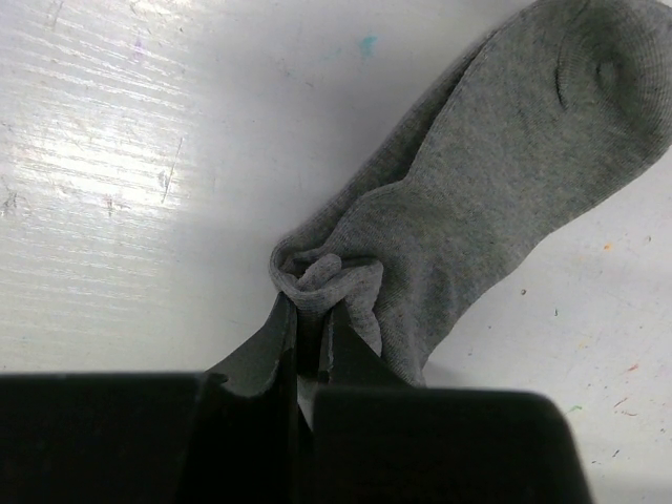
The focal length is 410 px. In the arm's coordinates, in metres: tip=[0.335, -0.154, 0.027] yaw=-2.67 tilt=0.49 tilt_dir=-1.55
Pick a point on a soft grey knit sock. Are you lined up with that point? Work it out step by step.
Soft grey knit sock: pixel (551, 116)
Spot straight below the gripper: (309, 278)
Error right in the image: about 0.092 m
Error up in the image: about 0.061 m
Image right, in the arm's axes = (cos(yaw), sin(yaw)) = (cos(-2.67), sin(-2.67)) = (-0.891, -0.454)
Image up, in the arm's axes = (-sin(yaw), cos(yaw)) = (0.454, -0.891)
Move = error right * image right + error up * image up = 0.092 * (-0.891, -0.454) + 0.061 * (0.454, -0.891) = (-0.054, -0.096) m
Target = tip + move = (0.335, -0.154) + (-0.054, -0.096) = (0.281, -0.250) m
Length of the move = sqrt((-0.054)^2 + (-0.096)^2) = 0.110 m
Lined up (within 0.02 m)? 0.110 >= 0.02, so no
